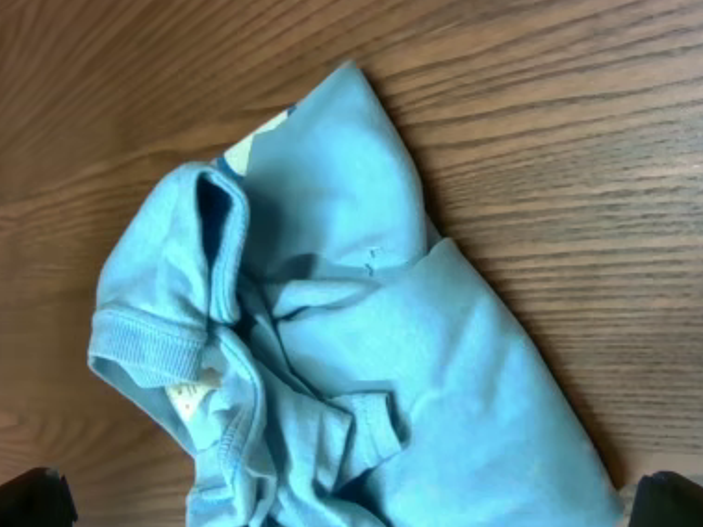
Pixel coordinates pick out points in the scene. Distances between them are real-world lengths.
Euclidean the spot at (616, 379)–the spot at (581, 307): 0.03 metres
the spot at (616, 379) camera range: 0.21 metres
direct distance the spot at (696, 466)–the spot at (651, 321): 0.05 metres
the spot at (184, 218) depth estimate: 0.22 metres
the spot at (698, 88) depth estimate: 0.19 metres
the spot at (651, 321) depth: 0.20 metres
